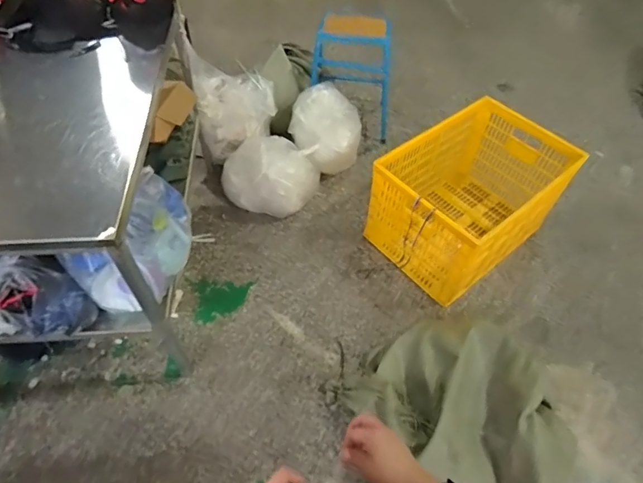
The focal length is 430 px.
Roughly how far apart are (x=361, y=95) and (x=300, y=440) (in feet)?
6.358

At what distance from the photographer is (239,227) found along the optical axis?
1894 millimetres

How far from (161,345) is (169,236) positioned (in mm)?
513

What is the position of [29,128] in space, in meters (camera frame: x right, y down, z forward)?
(-0.727, -0.282, 1.079)

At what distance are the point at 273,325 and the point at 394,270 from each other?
1.781 feet

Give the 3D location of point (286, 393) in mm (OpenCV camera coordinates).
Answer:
(-119, 510, 1457)

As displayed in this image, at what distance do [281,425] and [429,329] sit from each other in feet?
1.899

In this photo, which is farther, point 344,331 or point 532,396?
point 344,331

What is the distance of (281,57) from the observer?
2.061m

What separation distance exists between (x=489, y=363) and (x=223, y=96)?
146.9cm

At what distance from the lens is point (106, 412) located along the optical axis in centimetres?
139.2

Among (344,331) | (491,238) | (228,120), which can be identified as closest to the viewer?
(491,238)

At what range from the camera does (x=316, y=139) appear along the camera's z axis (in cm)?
190.8

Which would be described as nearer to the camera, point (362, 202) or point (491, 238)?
point (491, 238)

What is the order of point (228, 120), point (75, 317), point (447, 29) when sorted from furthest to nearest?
point (447, 29), point (228, 120), point (75, 317)

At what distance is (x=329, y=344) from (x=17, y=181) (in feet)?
3.478

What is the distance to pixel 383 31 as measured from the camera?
2.035 meters

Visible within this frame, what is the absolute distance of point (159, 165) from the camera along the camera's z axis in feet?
4.894

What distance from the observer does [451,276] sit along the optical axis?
5.160ft

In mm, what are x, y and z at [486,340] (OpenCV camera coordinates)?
(516, 309, 1350)

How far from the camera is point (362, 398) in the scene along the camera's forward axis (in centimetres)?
132.2

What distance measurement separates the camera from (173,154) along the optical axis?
158.1cm
